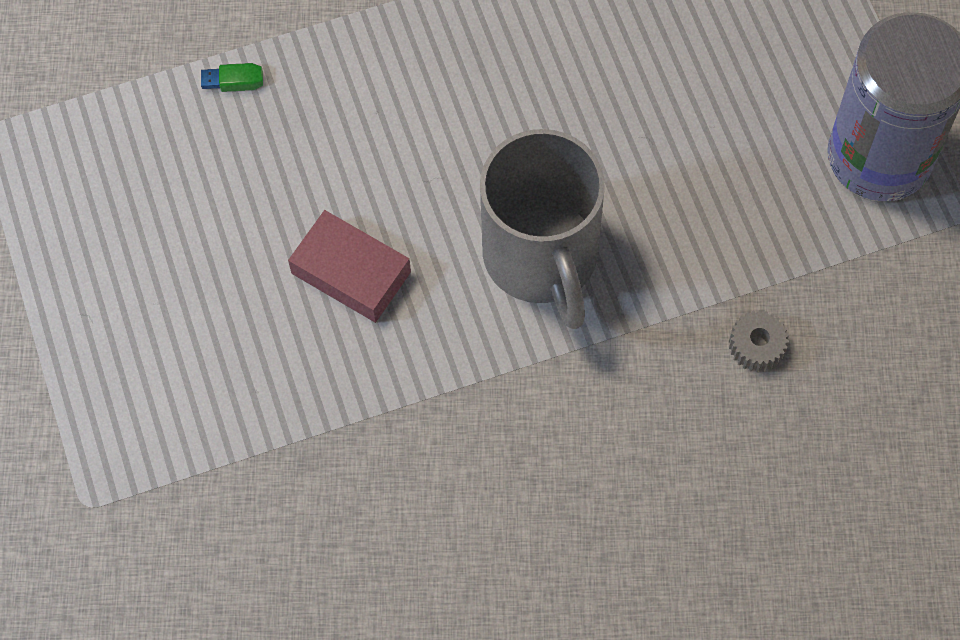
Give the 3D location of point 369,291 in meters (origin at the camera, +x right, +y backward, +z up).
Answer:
(-0.066, -1.168, 0.017)

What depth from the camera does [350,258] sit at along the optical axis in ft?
3.859

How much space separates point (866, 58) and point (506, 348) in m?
0.271

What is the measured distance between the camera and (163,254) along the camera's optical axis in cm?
120.2

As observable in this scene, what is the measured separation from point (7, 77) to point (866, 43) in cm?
54.1

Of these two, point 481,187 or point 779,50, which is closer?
point 481,187

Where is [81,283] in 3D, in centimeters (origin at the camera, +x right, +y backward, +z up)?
(-24.4, -119.5, 2.2)

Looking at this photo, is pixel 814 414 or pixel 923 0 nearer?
pixel 814 414

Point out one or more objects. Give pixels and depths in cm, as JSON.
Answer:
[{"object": "plug", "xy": [233, 77], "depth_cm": 123.6}, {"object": "mug", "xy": [542, 203], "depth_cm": 120.6}]

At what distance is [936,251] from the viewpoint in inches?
47.04

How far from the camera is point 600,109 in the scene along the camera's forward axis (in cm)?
123.5

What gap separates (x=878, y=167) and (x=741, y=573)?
0.256 m

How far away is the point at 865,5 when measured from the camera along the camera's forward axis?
1.260 meters

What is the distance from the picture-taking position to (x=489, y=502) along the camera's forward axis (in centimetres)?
113.9

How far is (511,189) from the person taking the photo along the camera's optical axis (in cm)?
118.4

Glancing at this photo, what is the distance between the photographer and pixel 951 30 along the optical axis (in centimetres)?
111.3

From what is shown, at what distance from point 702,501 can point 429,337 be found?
0.626ft
